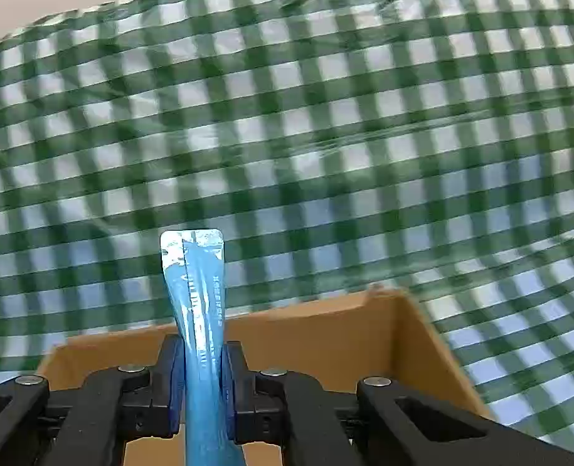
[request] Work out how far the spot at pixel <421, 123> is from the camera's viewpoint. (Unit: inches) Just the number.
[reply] 22.3
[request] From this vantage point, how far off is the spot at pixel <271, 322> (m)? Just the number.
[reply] 0.349
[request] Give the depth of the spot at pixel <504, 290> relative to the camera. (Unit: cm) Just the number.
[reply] 52.8
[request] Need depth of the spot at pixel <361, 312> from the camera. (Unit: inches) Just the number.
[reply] 13.8
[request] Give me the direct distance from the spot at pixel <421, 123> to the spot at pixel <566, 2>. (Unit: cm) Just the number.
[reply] 34.2
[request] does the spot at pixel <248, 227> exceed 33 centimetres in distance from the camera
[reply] yep
